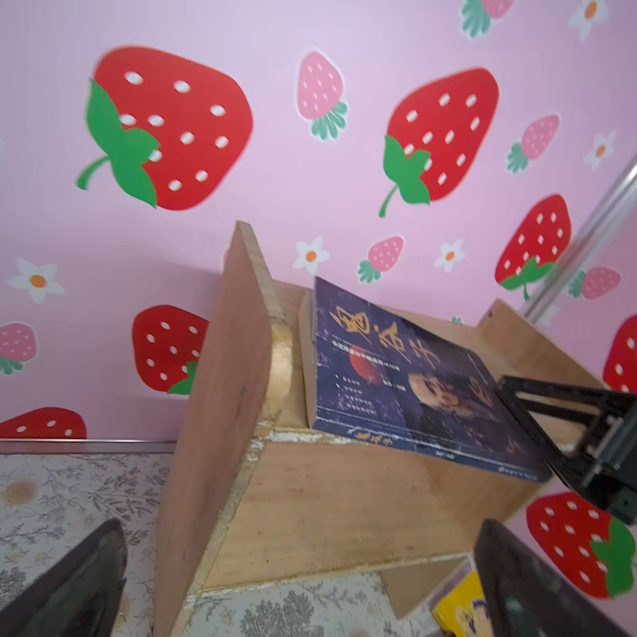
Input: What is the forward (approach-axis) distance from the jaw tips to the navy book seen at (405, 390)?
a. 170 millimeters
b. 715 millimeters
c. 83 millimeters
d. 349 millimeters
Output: a
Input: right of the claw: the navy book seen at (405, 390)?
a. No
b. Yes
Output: b
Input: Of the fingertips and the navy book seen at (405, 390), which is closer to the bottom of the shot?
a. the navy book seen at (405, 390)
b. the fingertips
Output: b
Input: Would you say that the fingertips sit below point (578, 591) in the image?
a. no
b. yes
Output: a
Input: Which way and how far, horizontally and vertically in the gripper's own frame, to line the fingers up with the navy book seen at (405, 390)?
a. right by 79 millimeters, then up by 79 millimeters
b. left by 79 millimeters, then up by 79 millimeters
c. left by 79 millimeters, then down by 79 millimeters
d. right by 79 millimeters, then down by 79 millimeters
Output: d
